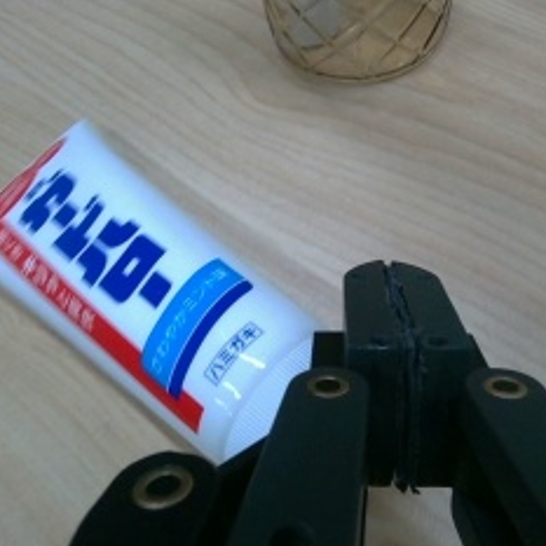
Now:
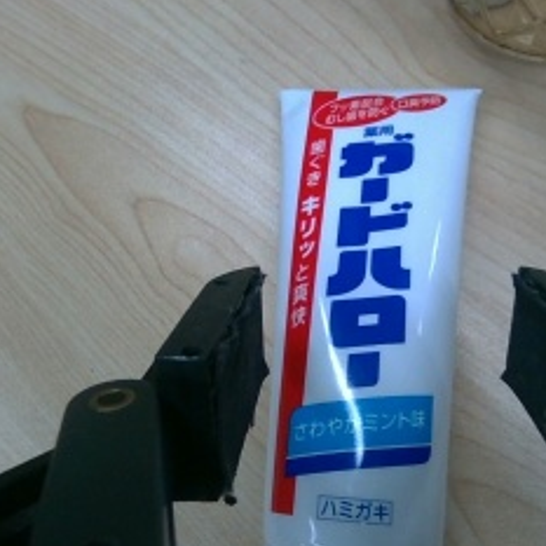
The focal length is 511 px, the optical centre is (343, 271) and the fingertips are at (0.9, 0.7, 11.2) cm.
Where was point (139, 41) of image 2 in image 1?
[14, 95]
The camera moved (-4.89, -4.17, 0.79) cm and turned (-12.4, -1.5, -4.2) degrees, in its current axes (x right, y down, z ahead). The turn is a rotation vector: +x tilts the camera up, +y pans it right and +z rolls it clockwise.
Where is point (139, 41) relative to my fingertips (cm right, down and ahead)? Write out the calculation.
Match in image 1: (14, 95)
Lens distortion: small
Corrected for the turn = (14, 95) rotated by (12.4, 1.5, 4.2) degrees = (16, -63)
Parallax in x = 16 − 139 = -123 px
Pixels from centre = 16 − 343 = -327 px
Depth = (focal length × move right − pixels from centre × move ahead) / parallax = (511 × (-4.89) − (-327) × 0.79) / (-123) = (-2498.79 − (-258.33)) / (-123) = -2240.46 / (-123) = 18.2 cm
Right of the camera = (x − centre x) × depth / focal length = (139 − 343) × 18.2 / 511 = -7.3 cm
Down from the camera = (y − centre y) × depth / focal length = (41 − 271) × 18.2 / 511 = -8.2 cm
From the fingertips = (right, down, depth) − fingertips = (-7.3, -8.2, 18.2) − (0.9, 0.7, 11.2) = (-8.2, -8.9, 7.0) cm
If I closed now, would that point be between the fingertips? no
